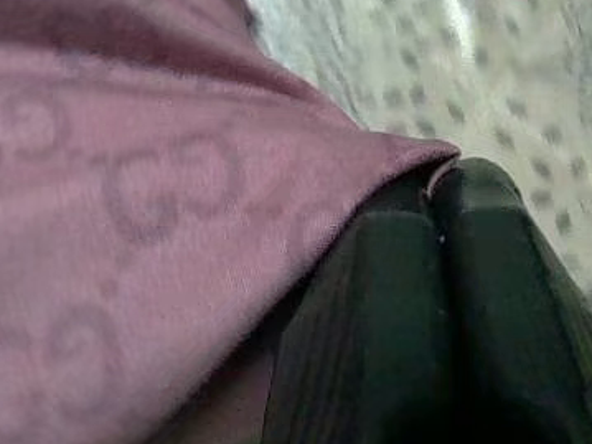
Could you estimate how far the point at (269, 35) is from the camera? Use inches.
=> 9.8 in
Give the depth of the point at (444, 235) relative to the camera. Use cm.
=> 7.4 cm
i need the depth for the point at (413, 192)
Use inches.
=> 3.2 in
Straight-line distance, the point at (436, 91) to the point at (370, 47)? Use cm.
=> 3.1 cm
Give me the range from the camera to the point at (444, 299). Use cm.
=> 6.6 cm
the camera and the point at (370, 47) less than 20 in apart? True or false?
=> True
